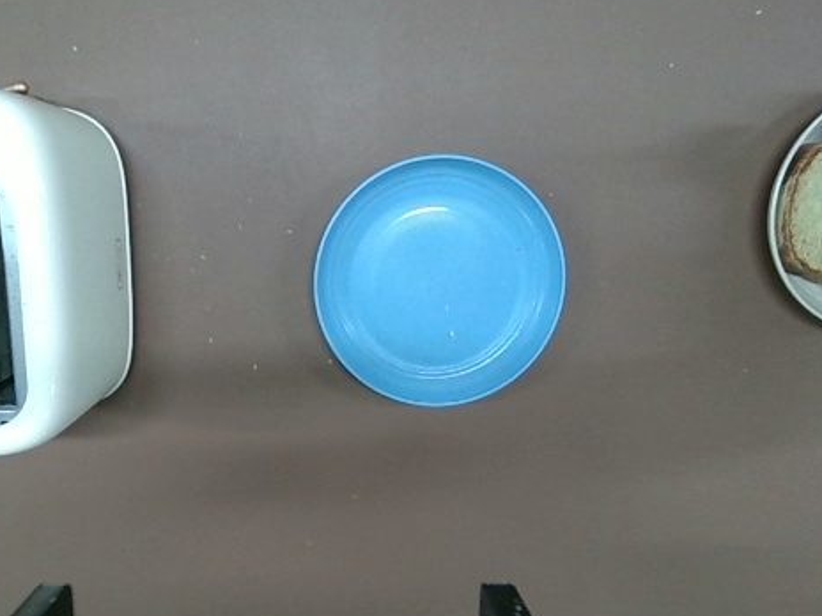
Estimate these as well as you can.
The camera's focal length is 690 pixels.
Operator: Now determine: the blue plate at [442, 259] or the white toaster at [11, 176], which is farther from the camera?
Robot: the blue plate
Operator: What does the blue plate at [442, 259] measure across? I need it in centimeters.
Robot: roughly 19.7 cm
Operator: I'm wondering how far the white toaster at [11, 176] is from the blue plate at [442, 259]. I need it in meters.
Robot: roughly 0.319 m
